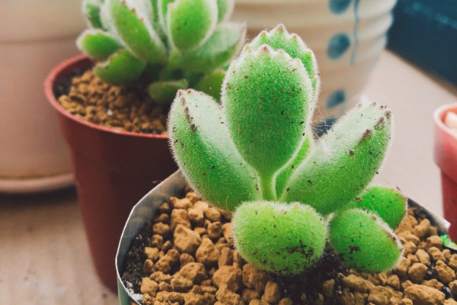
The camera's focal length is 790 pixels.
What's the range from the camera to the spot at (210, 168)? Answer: The depth is 7.8in.
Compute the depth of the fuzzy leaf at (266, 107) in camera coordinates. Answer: Looks like 7.4in.
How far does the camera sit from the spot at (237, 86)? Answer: Its depth is about 7.5in.
